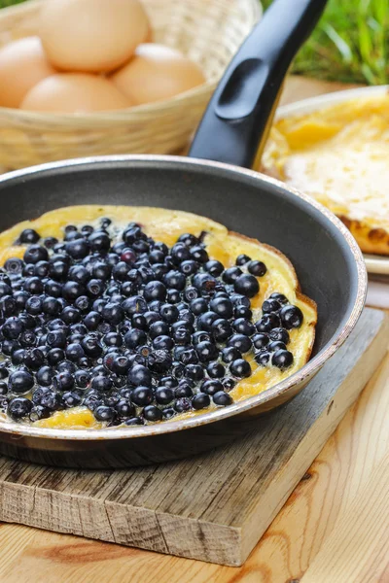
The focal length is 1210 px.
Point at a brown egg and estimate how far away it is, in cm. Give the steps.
Location: (75, 94)
Edges: (25, 96), (127, 97)
Span in pixels = sqrt((127 - 25)**2 + (97 - 96)**2) = 102 px
Real span ~ 5.2 cm
Distance from the camera = focal length * real span / span in pixels = 1210 * 5.2 / 102 = 61.7 cm
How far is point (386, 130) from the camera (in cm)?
63.9
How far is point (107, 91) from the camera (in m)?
0.617
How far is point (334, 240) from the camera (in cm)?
49.0
